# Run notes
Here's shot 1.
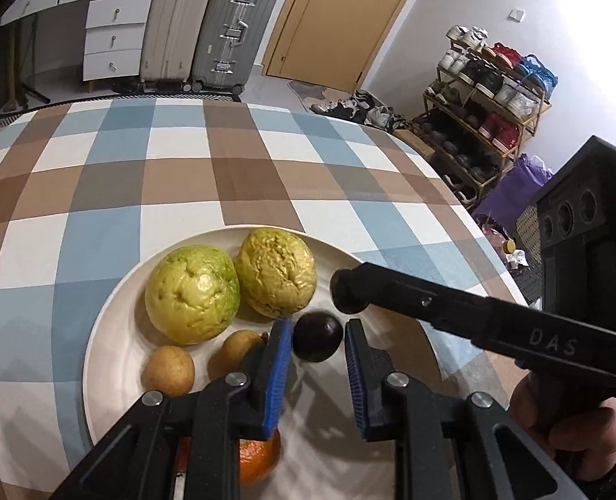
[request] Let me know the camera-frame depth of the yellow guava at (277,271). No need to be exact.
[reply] About 14 centimeters.
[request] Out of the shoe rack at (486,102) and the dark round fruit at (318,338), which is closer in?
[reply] The dark round fruit.
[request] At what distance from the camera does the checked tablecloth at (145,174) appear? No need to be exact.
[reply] About 21 centimeters.
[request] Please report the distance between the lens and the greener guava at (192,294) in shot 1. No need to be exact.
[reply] About 11 centimeters.
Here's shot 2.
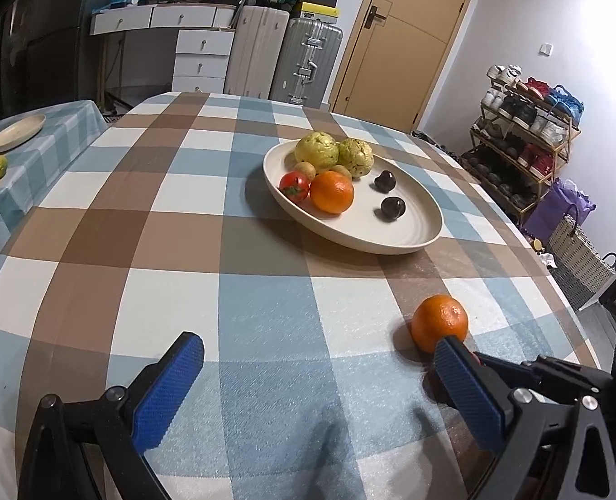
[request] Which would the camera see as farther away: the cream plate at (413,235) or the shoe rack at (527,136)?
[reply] The shoe rack.
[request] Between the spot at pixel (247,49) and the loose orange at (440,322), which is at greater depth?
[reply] The spot at pixel (247,49).
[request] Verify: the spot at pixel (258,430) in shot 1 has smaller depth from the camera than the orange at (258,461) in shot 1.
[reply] Yes.
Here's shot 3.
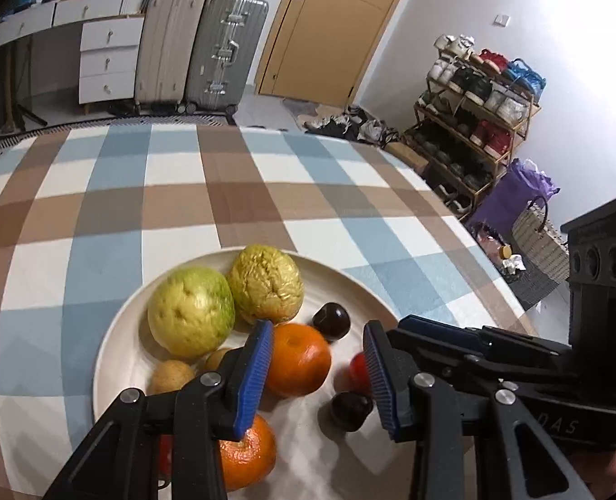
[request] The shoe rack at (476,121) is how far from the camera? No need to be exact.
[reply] About 125 centimeters.
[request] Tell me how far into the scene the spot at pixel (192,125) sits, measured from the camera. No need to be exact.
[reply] About 35 centimeters.
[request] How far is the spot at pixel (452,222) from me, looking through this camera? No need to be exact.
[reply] About 40 centimeters.
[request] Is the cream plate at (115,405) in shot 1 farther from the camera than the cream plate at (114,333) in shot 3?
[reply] No.
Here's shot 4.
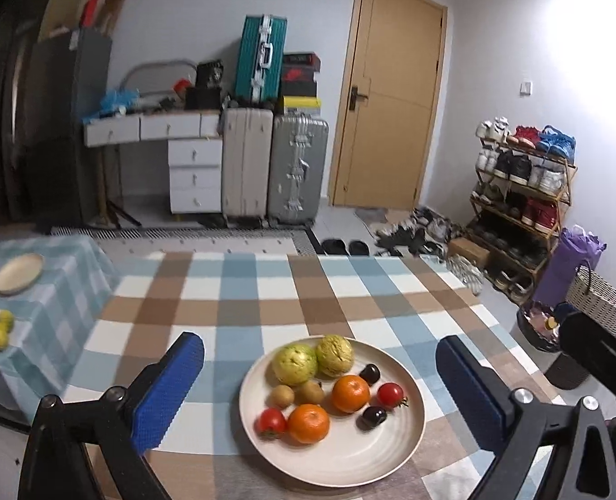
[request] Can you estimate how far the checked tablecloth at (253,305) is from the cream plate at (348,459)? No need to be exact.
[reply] About 27 centimeters.
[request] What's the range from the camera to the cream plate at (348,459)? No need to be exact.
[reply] About 21 centimeters.
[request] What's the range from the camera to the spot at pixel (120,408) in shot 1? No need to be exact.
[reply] About 9 centimeters.
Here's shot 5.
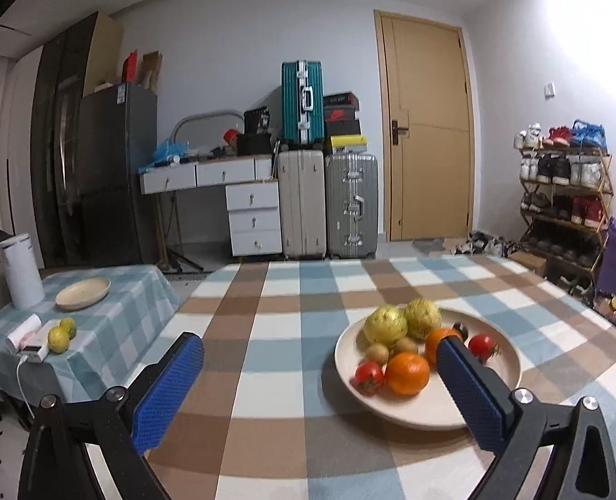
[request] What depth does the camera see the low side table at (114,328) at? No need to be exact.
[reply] About 55 centimeters.
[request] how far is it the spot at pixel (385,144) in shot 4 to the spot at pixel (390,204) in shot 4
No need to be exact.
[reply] About 60 centimeters.
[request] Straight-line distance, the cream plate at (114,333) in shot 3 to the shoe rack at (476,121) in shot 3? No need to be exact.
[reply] About 174 centimeters.
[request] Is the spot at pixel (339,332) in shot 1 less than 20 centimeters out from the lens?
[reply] Yes.
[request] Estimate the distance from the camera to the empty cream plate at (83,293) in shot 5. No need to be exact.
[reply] About 61 centimeters.
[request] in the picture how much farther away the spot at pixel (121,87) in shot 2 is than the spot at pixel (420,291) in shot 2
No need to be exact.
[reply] About 133 centimeters.
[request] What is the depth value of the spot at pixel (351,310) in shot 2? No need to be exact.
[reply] About 19 centimeters.
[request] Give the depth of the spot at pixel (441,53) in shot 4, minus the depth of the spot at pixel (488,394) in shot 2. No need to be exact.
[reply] 188 centimeters.
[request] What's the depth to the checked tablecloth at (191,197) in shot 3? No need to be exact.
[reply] About 25 centimeters.
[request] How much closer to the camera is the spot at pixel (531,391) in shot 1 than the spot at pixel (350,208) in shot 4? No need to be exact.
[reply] 240 centimeters.
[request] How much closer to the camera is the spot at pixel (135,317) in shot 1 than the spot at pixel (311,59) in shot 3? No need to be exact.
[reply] 176 centimeters.
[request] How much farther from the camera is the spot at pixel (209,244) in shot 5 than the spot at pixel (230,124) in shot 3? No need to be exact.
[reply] 87 centimeters.
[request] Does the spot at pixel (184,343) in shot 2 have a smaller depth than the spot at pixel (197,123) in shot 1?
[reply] Yes.
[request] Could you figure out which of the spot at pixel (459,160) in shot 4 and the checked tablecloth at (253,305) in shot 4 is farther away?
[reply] The spot at pixel (459,160) in shot 4.
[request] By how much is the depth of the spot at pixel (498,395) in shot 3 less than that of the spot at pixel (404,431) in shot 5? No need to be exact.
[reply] 13 centimeters.
